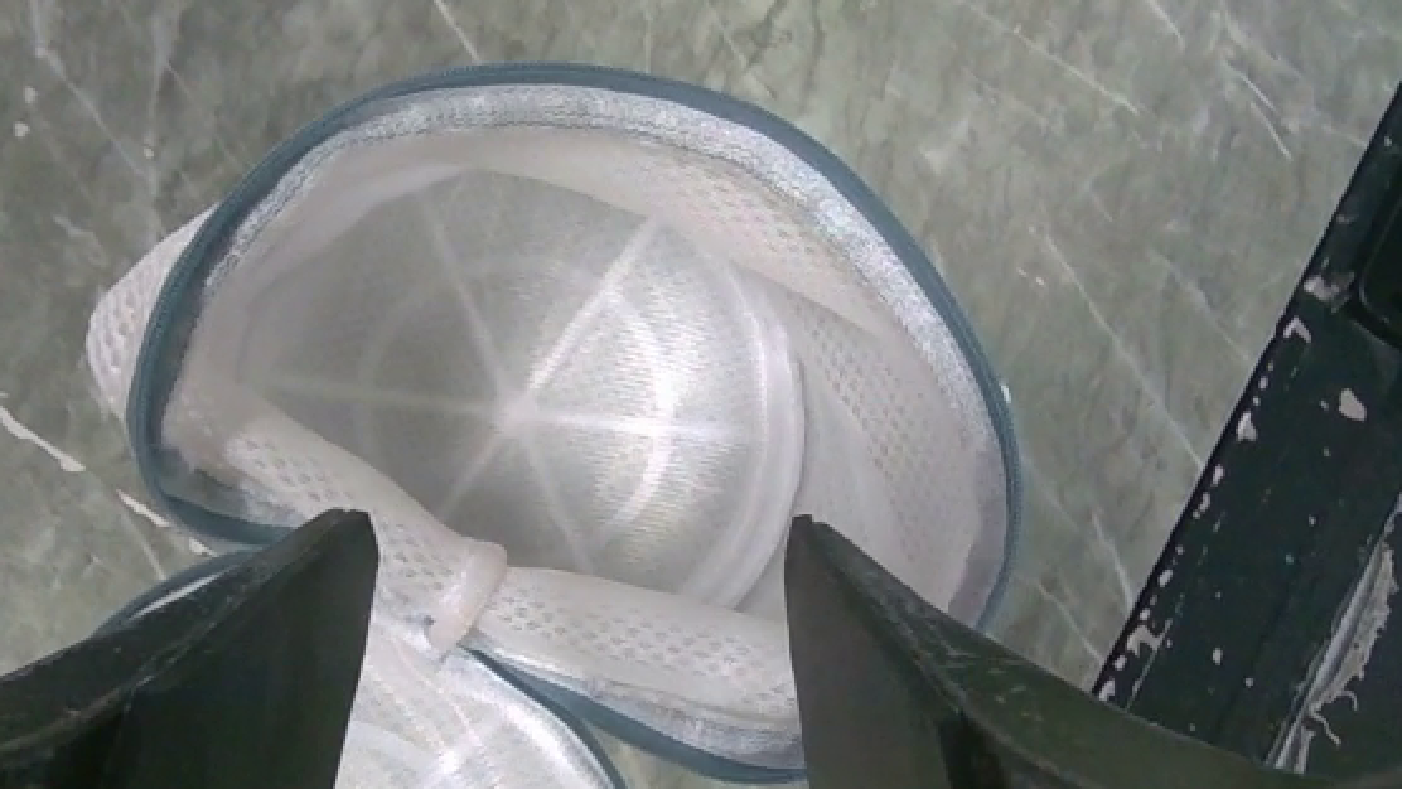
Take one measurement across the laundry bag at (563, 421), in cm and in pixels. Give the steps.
Actual size ≈ 12.7 cm
Edge pixels: (446, 651), (728, 99)
Size in pixels = √((728 - 446)² + (651 - 99)²) = 620 px
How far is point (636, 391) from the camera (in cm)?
32.5
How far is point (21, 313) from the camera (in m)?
0.303
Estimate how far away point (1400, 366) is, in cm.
37.3
